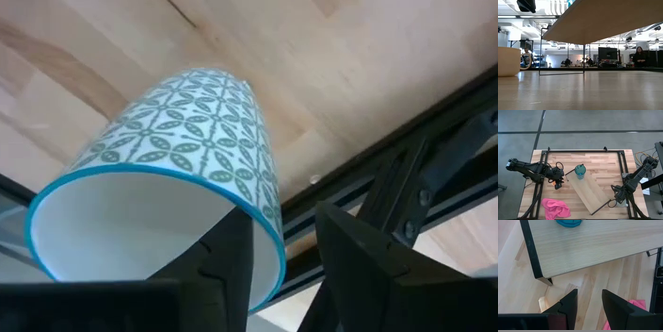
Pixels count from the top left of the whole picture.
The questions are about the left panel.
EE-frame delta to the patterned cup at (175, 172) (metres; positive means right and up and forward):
-0.034, 0.023, -0.017
